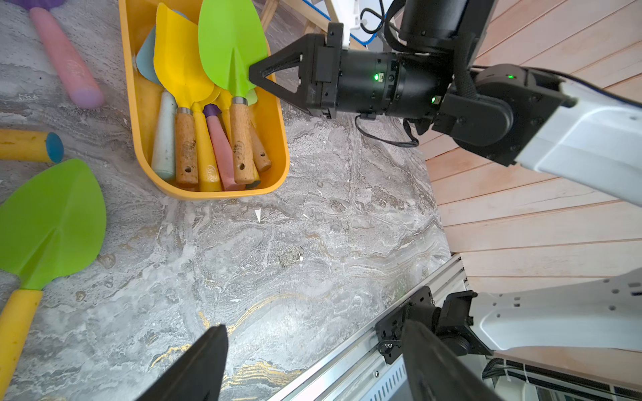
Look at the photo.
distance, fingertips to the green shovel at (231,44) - 11 inches
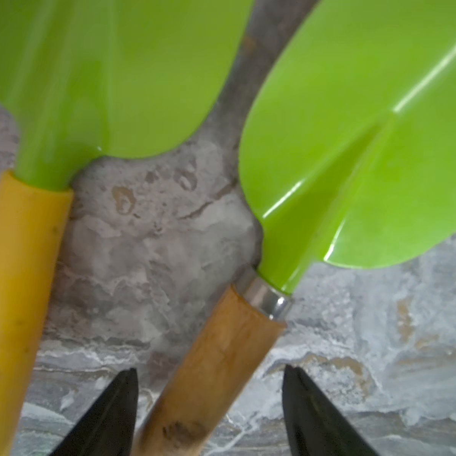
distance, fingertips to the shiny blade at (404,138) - 4 inches
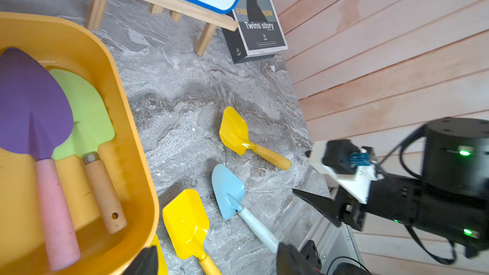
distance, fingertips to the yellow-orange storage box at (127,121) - 7 inches
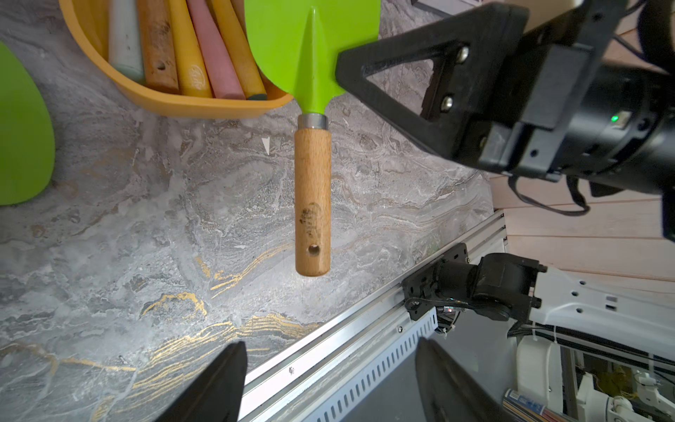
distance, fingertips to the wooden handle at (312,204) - 3 inches
